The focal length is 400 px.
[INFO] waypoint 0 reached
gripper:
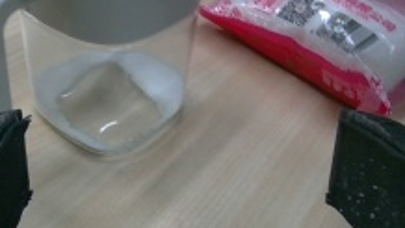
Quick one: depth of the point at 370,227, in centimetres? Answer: about 9.1 centimetres
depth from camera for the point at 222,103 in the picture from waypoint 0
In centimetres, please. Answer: about 24.6 centimetres
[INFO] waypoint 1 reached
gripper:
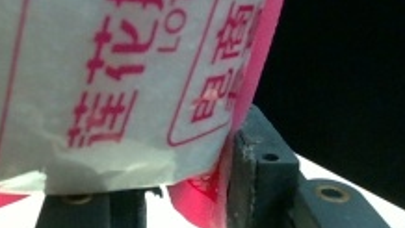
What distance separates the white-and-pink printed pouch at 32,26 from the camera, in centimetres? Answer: about 4.9 centimetres
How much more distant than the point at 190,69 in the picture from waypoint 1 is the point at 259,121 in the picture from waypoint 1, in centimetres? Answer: about 2.7 centimetres
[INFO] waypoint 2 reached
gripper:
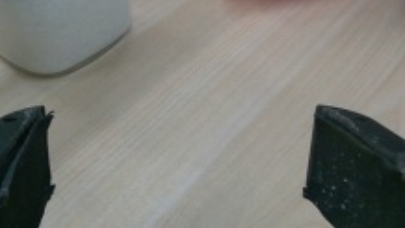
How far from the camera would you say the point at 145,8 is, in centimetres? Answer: about 24.0 centimetres
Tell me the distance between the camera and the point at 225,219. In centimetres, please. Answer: about 15.7 centimetres
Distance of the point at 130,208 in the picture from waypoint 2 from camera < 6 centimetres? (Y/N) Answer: N
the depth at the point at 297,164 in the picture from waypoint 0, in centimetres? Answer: about 21.9 centimetres
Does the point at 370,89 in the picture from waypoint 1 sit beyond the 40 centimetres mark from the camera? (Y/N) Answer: N
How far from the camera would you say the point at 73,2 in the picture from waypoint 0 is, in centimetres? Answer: about 14.1 centimetres
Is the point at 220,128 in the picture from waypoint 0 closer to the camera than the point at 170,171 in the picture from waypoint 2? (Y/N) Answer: N
